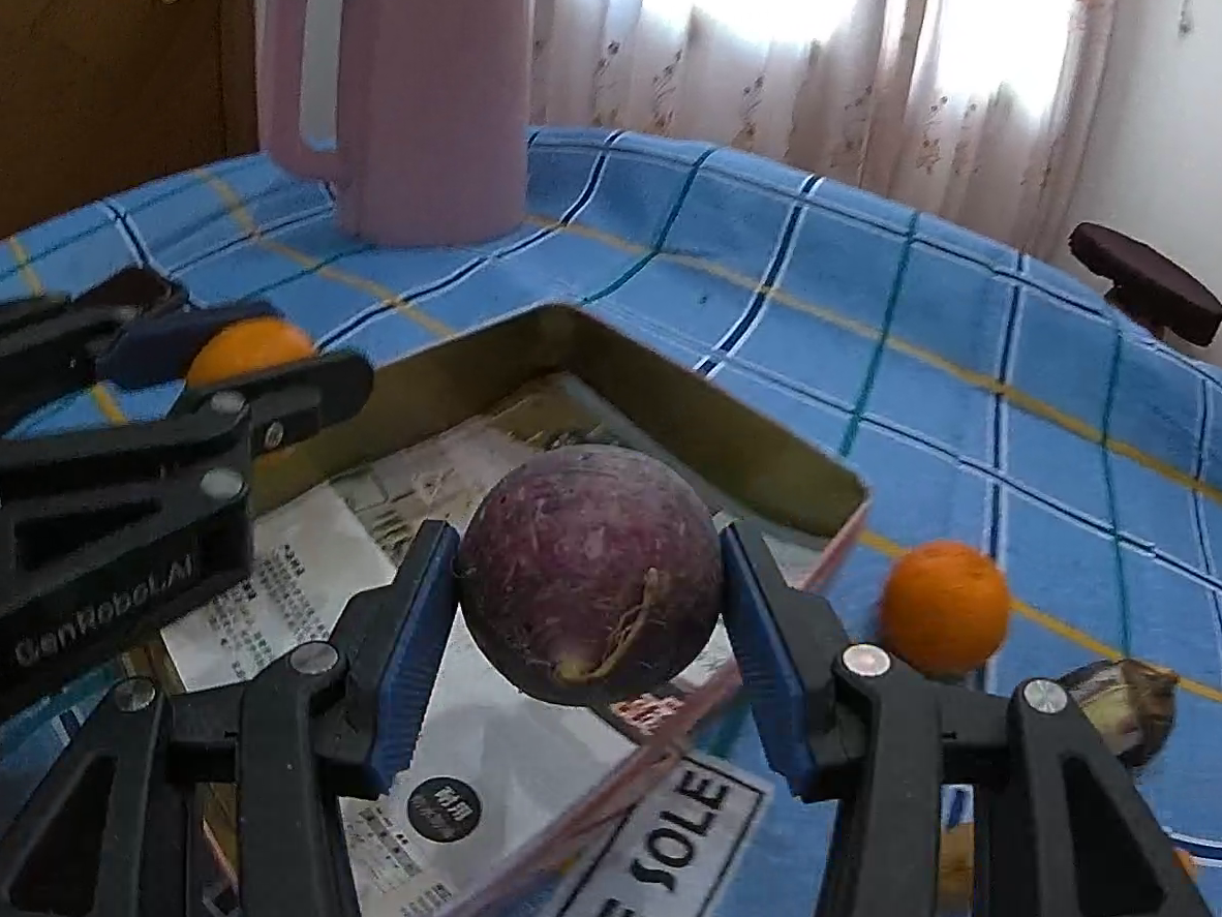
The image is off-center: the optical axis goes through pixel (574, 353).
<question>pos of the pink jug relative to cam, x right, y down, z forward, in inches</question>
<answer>(-4.0, -5.2, 14.9)</answer>
